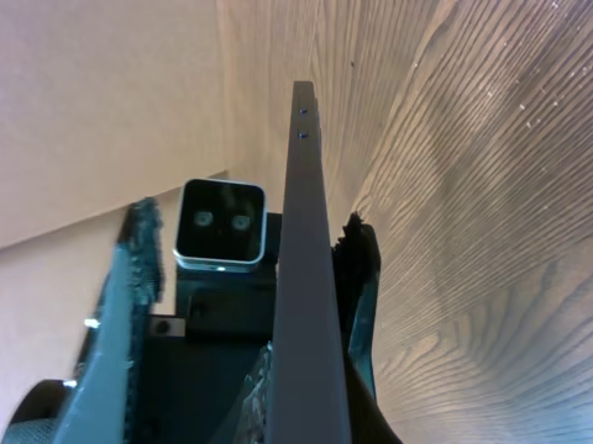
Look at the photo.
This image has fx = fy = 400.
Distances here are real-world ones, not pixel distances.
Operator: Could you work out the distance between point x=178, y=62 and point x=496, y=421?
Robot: That's roughly 642 mm.
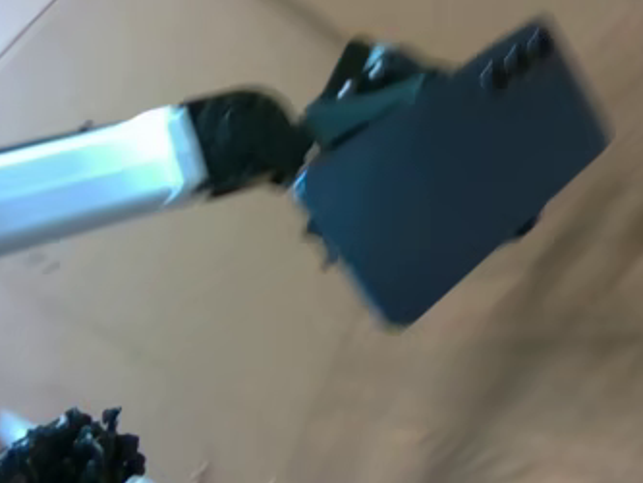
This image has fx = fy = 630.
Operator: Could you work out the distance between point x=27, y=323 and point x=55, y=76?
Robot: That's roughly 372 mm.
